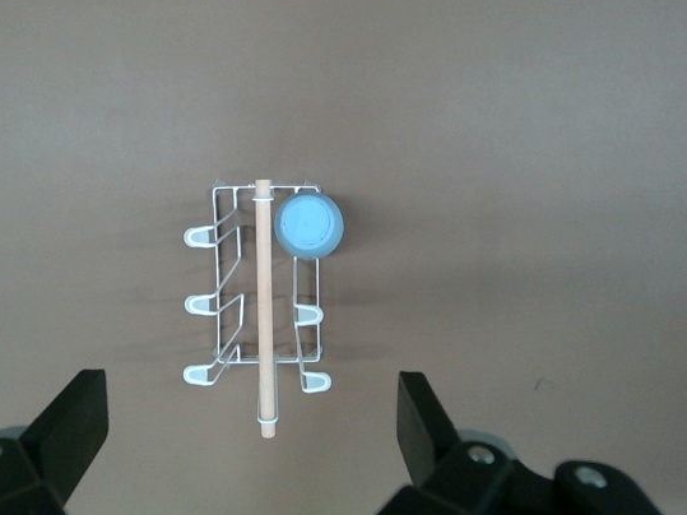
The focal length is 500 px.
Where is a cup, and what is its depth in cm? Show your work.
Pixel: (310, 224)
Opposite edges: (284, 200), (334, 250)
Span in the image = sqrt((334 - 284)^2 + (250 - 200)^2) = 71 px
True span ≈ 6.8 cm
Depth = focal length * true span / span in the image = 500 * 6.8 / 71 = 47.9 cm
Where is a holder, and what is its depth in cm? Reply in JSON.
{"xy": [200, 304], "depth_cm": 48.6}
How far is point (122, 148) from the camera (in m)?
0.619
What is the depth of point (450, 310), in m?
0.645
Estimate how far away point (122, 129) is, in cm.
61.7
